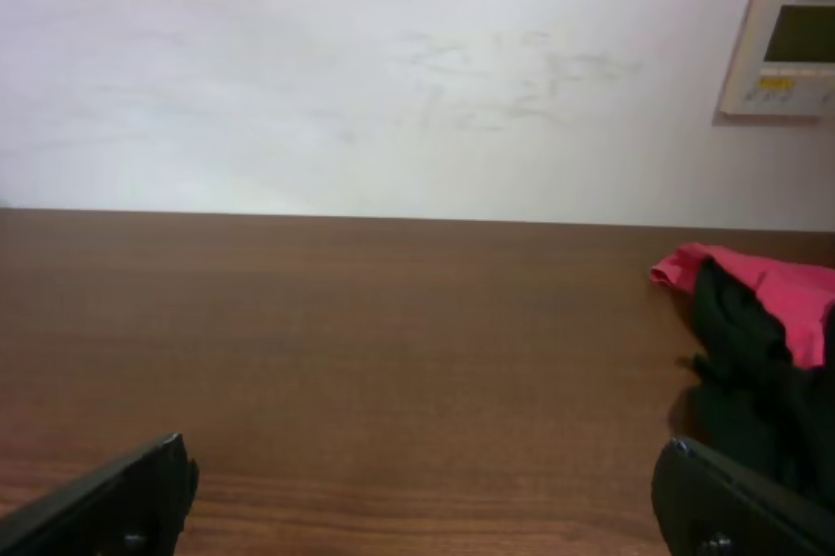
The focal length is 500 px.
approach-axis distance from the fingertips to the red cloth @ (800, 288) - 11.5 in.
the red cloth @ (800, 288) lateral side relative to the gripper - Right.
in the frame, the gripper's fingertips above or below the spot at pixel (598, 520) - Above.
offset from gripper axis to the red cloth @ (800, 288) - 12.0 in to the right and 4.1 in down.
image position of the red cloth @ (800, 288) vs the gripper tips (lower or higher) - Higher.
